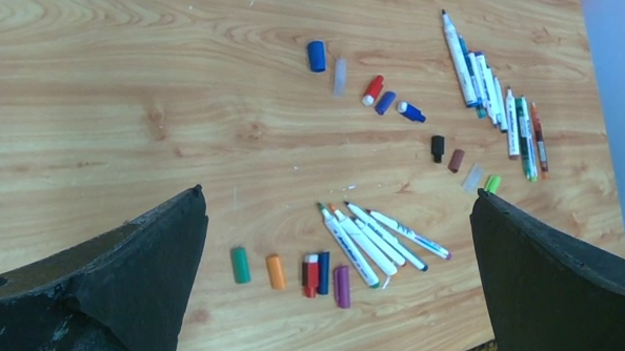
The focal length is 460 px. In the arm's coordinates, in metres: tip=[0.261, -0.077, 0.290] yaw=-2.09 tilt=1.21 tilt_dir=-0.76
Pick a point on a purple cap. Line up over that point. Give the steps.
Purple cap: pixel (343, 283)
Going straight down, the gripper lands at: (161, 231)
Offset right in the image ~ 0.180 m
Offset up in the image ~ -0.045 m
Image right, in the arm's axes = (cos(yaw), sin(yaw)) = (cos(-2.09), sin(-2.09)) = (-0.496, -0.868)
Image up, in the arm's axes = (-sin(yaw), cos(yaw)) = (0.868, -0.496)
Move = offset right * image right + offset up * image up = 0.180 * (-0.496, -0.868) + (-0.045) * (0.868, -0.496) = (-0.128, -0.134) m
Target = tip + move = (0.261, -0.077) + (-0.128, -0.134) = (0.133, -0.211) m
Distance to move = sqrt((-0.128)**2 + (-0.134)**2) = 0.185 m
Lined up already (within 0.02 m)? 0.185 >= 0.02, so no
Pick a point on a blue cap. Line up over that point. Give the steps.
Blue cap: pixel (315, 46)
Going straight down, the gripper lands at: (161, 231)
Offset right in the image ~ 0.134 m
Offset up in the image ~ 0.199 m
Image right, in the arm's axes = (cos(yaw), sin(yaw)) = (cos(-2.09), sin(-2.09)) = (-0.496, -0.868)
Image up, in the arm's axes = (-sin(yaw), cos(yaw)) = (0.868, -0.496)
Move = offset right * image right + offset up * image up = 0.134 * (-0.496, -0.868) + 0.199 * (0.868, -0.496) = (0.106, -0.215) m
Target = tip + move = (0.261, -0.077) + (0.106, -0.215) = (0.367, -0.292) m
Distance to move = sqrt(0.106**2 + (-0.215)**2) = 0.240 m
Lined up already (within 0.02 m)? 0.240 >= 0.02, so no
